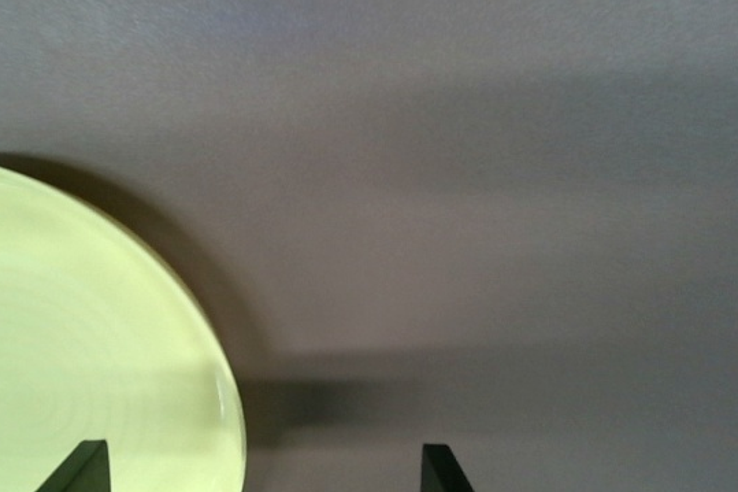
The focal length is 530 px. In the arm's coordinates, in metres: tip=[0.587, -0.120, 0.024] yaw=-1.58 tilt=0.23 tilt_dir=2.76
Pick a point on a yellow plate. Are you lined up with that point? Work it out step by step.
Yellow plate: pixel (30, 333)
Going straight down, the gripper lands at: (280, 410)
Error right in the picture ~ -0.085 m
Error up in the picture ~ 0.028 m
Picture right, in the arm's axes = (cos(yaw), sin(yaw)) = (cos(-1.58), sin(-1.58)) = (-0.009, -1.000)
Picture up, in the arm's axes = (-sin(yaw), cos(yaw)) = (1.000, -0.009)
Move = error right * picture right + error up * picture up = -0.085 * (-0.009, -1.000) + 0.028 * (1.000, -0.009) = (0.029, 0.085) m
Goal = tip + move = (0.587, -0.120) + (0.029, 0.085) = (0.616, -0.035) m
Distance to move = sqrt(0.029**2 + 0.085**2) = 0.090 m
Lined up (within 0.02 m)? 0.090 >= 0.02, so no
